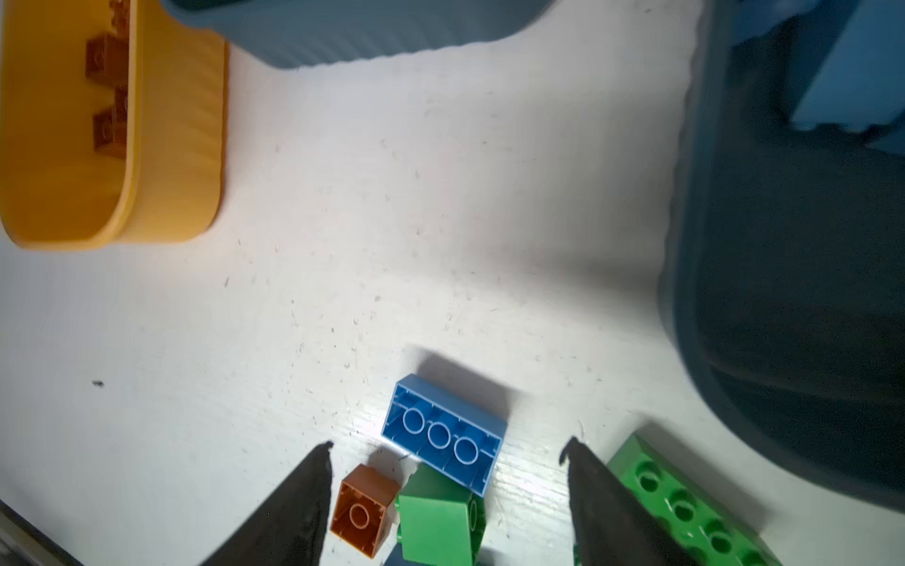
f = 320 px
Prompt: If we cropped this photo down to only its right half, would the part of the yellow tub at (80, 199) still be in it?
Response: No.

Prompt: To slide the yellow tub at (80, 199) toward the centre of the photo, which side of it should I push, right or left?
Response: Left.

